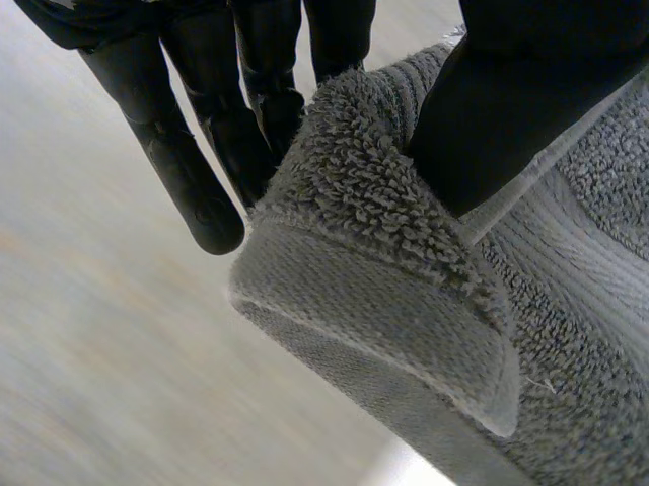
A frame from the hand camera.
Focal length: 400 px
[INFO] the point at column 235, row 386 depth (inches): 20.8
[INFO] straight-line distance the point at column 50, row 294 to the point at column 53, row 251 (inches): 2.1
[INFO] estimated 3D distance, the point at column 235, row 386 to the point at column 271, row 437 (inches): 3.3
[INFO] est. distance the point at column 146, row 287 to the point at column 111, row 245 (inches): 2.8
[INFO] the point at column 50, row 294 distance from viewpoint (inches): 19.7
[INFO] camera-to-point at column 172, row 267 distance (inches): 20.9
